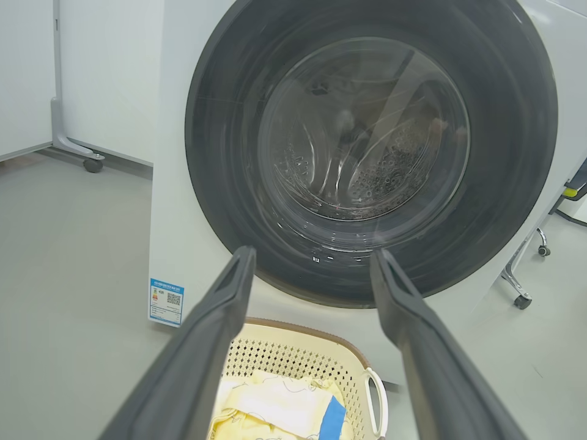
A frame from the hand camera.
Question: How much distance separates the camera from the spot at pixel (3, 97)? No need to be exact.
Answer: About 88 centimetres

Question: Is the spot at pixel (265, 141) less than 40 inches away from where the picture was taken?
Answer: Yes

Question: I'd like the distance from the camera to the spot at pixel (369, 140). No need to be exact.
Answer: About 46 centimetres

